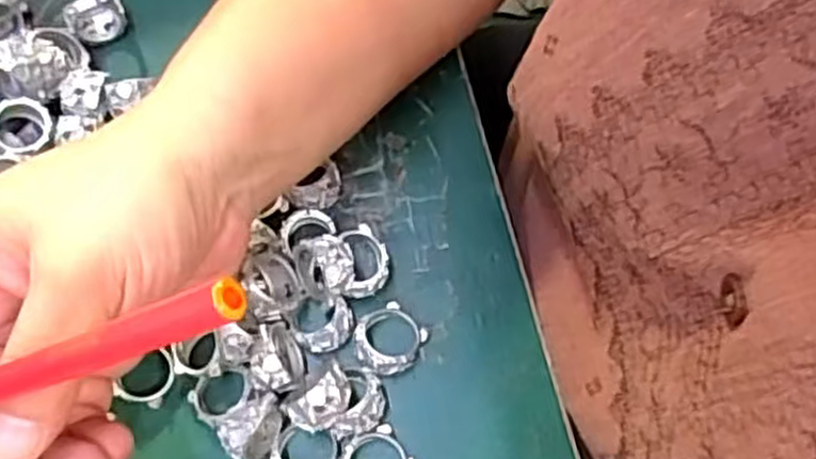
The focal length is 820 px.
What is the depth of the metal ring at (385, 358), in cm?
30.1
